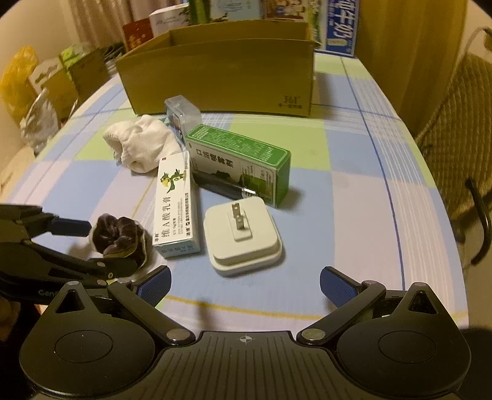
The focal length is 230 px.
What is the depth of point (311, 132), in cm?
32.2
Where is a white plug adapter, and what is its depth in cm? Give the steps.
Pixel: (243, 241)
Edges: (206, 245), (275, 226)
Size in the image = √((275 − 206)² + (245 − 226)²) = 72 px
Real size ≈ 6.1 cm
Distance from the camera = focal length × real size ÷ size in the image = 230 × 6.1 ÷ 72 = 19.5 cm
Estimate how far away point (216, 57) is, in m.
0.282
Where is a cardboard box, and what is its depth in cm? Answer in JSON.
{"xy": [231, 66], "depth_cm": 29.1}
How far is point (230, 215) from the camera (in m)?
0.206
